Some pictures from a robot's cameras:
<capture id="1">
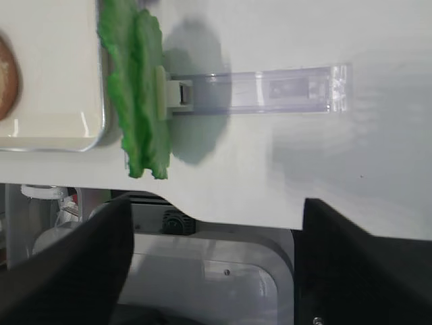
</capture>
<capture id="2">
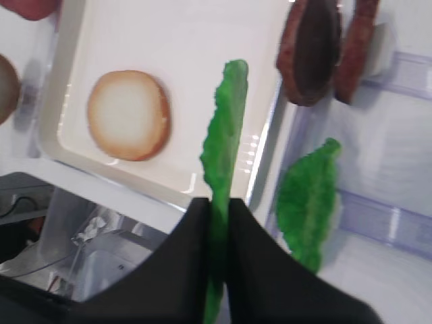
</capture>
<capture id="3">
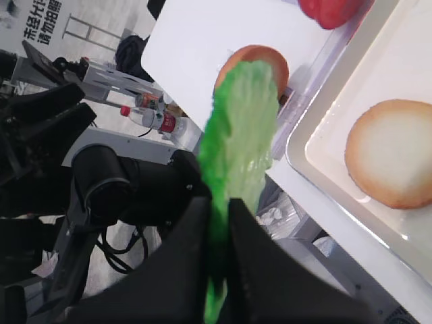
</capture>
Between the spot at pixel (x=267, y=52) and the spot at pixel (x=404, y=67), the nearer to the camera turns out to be the spot at pixel (x=404, y=67).
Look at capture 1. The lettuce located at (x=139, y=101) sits 189 millimeters from the camera.
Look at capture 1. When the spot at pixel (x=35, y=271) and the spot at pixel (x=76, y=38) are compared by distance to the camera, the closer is the spot at pixel (x=35, y=271).
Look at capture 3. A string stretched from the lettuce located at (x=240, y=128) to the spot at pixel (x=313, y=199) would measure 275 millimeters.
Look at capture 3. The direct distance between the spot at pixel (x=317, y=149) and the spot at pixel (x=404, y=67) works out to 117 millimeters.
